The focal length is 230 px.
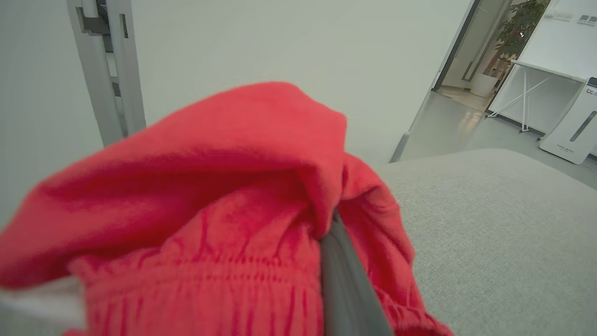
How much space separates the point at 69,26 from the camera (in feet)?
1.06

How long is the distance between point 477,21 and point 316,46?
153.07 inches

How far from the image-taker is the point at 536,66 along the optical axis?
235.1cm

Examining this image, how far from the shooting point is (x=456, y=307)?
0.19 metres

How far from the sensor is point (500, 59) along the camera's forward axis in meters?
3.44

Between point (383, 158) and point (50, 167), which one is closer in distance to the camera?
point (50, 167)

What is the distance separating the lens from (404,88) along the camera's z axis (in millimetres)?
804

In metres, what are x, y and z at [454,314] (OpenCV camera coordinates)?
(0.128, 0.120, 0.181)

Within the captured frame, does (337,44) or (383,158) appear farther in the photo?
(383,158)

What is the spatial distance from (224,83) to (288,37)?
0.17m

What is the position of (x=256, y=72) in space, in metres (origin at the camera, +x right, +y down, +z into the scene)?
(-0.093, -0.214, 0.510)

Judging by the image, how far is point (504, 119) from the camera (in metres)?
2.77

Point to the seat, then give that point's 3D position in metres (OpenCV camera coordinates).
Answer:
(490, 223), at (0.251, 0.073, 0.292)

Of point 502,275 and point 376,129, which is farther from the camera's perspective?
point 376,129

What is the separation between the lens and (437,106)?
9.057 feet

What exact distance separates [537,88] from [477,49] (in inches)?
52.39

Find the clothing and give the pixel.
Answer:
[209, 209]

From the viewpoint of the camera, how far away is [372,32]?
0.60 metres

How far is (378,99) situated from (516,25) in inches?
168.71
